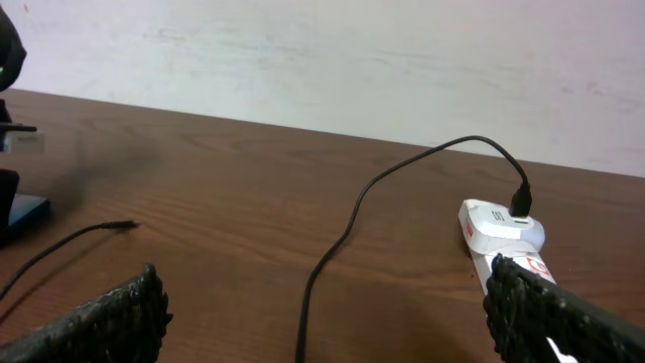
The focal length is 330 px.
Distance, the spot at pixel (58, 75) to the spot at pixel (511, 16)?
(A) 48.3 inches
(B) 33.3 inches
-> B
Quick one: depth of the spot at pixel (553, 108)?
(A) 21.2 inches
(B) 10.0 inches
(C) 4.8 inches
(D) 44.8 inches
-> A
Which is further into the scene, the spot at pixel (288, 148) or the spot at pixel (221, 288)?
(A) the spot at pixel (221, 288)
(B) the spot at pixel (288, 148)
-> B
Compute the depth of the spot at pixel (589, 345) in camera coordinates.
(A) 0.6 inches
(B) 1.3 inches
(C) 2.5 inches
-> C
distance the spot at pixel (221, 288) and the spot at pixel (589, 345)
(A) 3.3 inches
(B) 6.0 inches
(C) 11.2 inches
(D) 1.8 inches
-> C
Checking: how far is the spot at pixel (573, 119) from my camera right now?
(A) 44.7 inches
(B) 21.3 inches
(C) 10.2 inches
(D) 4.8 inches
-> B
